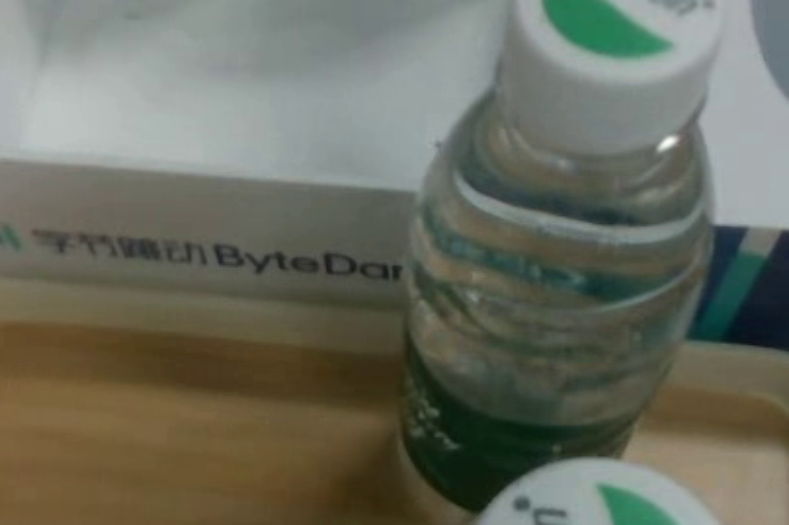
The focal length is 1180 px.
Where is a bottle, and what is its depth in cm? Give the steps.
Location: (563, 239)
Endpoints: (412, 226), (711, 239)
Size in the image = sqrt((711 - 412)^2 + (239 - 226)^2) = 299 px
Actual size ≈ 5.6 cm
Depth = focal length * actual size / size in the image = 1180 * 5.6 / 299 = 22.1 cm
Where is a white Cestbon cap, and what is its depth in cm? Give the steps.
Location: (612, 36)
Endpoints: (502, 56), (713, 56)
Size in the image = 713 - 502 = 211 px
Actual size ≈ 3.0 cm
Depth = focal length * actual size / size in the image = 1180 * 3.0 / 211 = 16.8 cm
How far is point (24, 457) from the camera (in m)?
0.359
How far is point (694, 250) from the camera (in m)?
0.221
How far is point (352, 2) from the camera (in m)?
0.417
